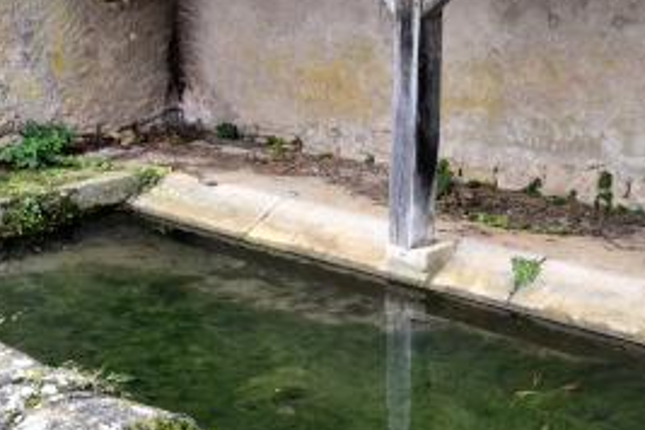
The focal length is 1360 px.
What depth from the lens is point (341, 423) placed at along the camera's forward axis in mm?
6201

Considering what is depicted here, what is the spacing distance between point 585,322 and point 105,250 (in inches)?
127

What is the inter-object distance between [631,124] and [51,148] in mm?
4235

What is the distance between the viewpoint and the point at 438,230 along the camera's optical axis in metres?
8.44

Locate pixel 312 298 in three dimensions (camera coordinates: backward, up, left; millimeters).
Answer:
(-7866, -478, 52)

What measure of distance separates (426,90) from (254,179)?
7.65 feet

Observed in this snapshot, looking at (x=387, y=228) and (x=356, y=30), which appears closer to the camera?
(x=387, y=228)

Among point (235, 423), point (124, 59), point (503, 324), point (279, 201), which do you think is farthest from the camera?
point (124, 59)

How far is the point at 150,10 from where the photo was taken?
36.6 feet

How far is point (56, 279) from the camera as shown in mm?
8252

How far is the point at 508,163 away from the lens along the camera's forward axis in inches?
373

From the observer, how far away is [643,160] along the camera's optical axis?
8744 mm

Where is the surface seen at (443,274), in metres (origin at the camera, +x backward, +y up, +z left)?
(-7.93, -0.35, -0.71)

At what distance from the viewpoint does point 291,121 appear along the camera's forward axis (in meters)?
10.7

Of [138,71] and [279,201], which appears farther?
[138,71]

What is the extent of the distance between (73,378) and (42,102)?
797cm

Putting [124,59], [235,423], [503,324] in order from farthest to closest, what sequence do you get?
[124,59] > [503,324] > [235,423]

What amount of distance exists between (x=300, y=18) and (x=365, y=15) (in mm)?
671

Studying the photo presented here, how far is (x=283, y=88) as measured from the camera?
10.7 metres

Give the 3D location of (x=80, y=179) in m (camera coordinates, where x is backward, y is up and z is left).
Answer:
(-9.58, 0.24, 1.65)

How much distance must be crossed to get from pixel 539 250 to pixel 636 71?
154 centimetres

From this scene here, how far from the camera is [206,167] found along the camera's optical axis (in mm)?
10134

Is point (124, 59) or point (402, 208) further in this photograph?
point (124, 59)
